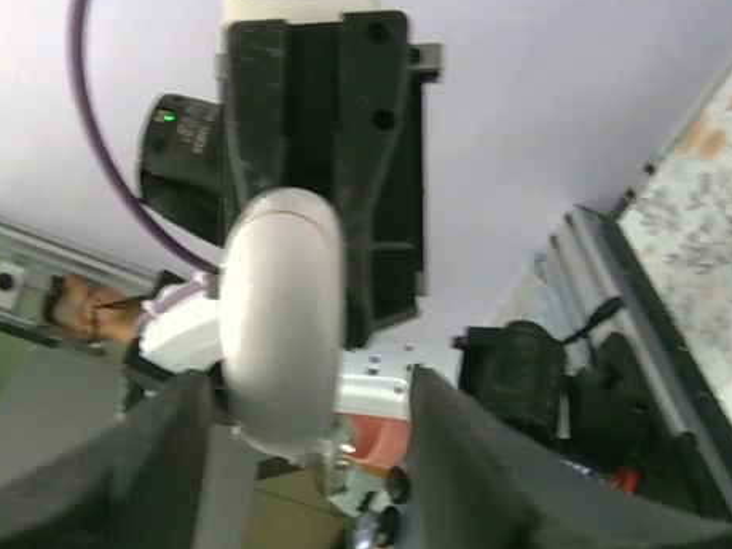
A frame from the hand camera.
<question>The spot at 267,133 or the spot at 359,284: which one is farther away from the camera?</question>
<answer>the spot at 267,133</answer>
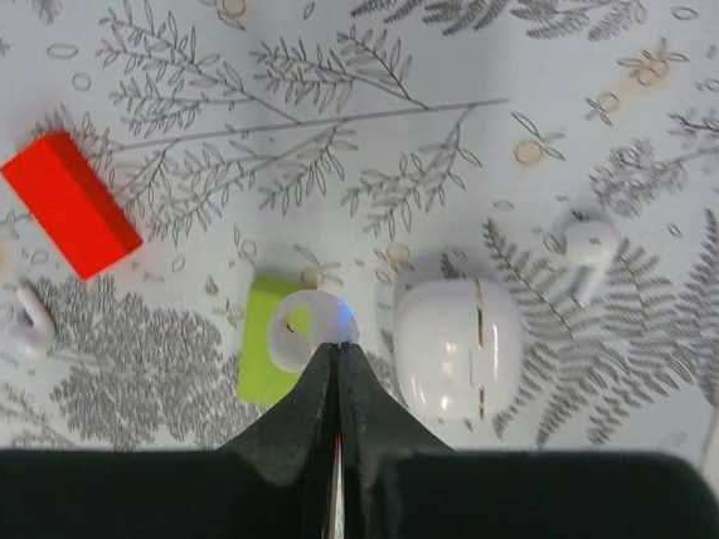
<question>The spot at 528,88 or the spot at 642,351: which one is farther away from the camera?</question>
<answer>the spot at 642,351</answer>
